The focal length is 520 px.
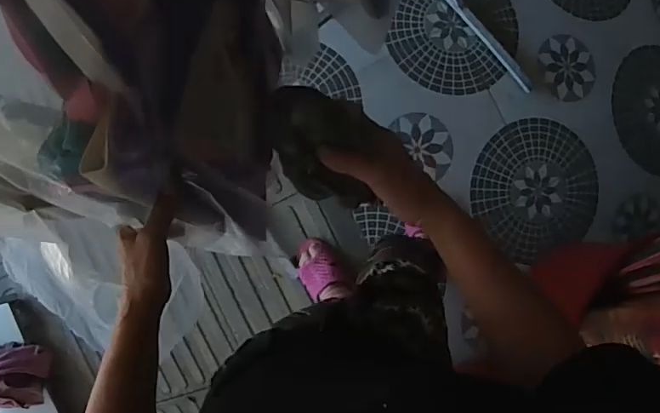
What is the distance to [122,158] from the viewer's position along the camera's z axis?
36.0 centimetres

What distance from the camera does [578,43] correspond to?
1327 millimetres

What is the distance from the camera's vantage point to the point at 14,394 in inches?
53.43

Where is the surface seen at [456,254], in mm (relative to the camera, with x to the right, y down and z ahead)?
(115, 44, 461)

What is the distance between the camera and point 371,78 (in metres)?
1.31

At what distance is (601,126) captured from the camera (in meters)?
1.32

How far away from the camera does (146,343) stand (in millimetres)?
445

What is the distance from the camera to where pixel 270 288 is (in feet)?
4.56

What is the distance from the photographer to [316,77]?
1292 millimetres

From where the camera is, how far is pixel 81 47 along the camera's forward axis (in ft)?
1.03
